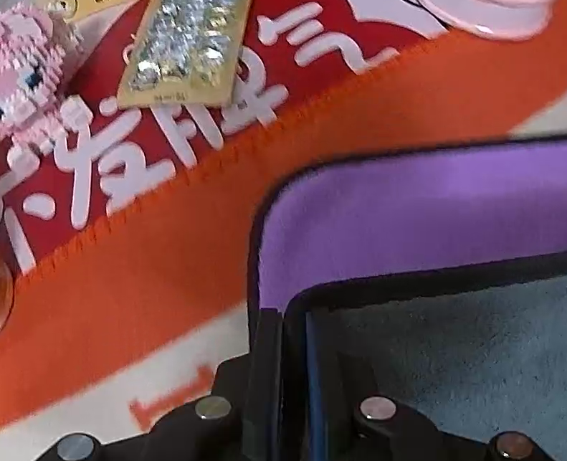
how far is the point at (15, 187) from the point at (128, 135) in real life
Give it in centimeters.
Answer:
around 8.3 centimeters
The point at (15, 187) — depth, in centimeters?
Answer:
around 23.9 centimeters
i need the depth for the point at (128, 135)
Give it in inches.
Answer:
around 9.5 inches
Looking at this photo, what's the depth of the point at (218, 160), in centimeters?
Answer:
around 22.9 centimeters
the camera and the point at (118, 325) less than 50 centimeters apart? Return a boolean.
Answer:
true
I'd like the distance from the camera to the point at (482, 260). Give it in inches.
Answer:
around 7.6 inches
